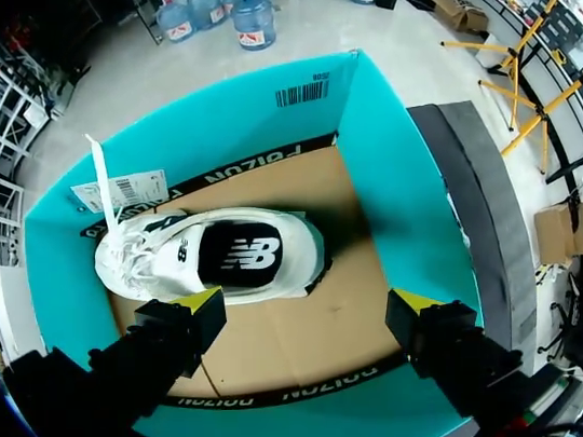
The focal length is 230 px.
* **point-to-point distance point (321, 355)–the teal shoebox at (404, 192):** 8 inches
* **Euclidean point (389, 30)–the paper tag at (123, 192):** 82 inches
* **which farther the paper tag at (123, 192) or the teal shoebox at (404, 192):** the paper tag
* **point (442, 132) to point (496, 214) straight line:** 6 inches
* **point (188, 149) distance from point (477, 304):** 9 inches
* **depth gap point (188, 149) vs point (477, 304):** 3 inches
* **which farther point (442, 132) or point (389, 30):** point (389, 30)
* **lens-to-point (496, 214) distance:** 10 inches
